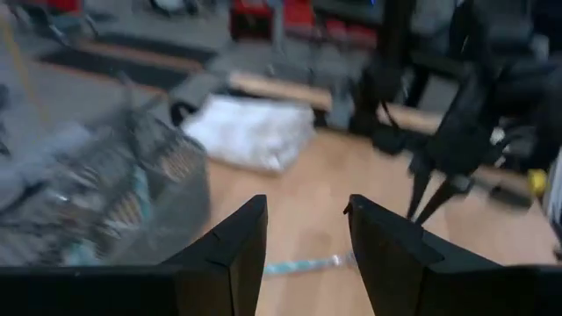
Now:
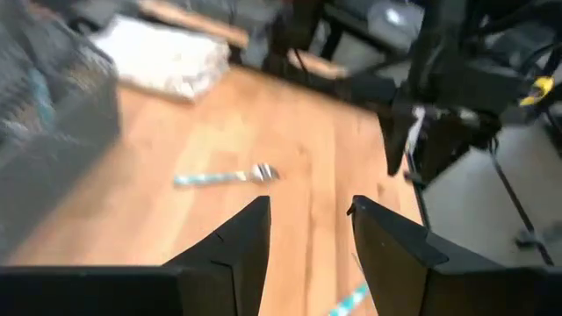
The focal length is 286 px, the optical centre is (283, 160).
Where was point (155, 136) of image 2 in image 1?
hidden
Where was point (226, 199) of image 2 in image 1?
[321, 292]
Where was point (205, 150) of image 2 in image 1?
[294, 229]
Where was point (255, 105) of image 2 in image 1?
[345, 171]
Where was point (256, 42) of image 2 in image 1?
[341, 101]
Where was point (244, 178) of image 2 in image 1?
[338, 264]
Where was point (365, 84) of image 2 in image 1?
moved
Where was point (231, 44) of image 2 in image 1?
[315, 108]
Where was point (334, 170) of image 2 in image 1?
hidden
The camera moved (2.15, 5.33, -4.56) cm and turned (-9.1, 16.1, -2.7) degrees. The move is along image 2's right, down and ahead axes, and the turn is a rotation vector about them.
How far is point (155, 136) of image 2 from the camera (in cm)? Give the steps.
Match in image 1: hidden, so can't triangulate
Depth ≈ 48.7 cm
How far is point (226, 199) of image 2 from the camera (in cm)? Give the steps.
Match in image 1: (321, 292)
Lens distortion: small
With the camera's turn undone = (321, 292) rotated by (9.1, -16.1, 2.7) degrees = (235, 240)
Disparity in y = 240 − 199 = 41 px
Pixels from centre = 240 − 160 = 80 px
Depth = (focal length × move down − pixels from centre × move ahead) / disparity = (286 × 5.33 − 80 × (-4.56)) / 41 = (1524.38 − (-364.8)) / 41 = 1889.18 / 41 = 46.1 cm
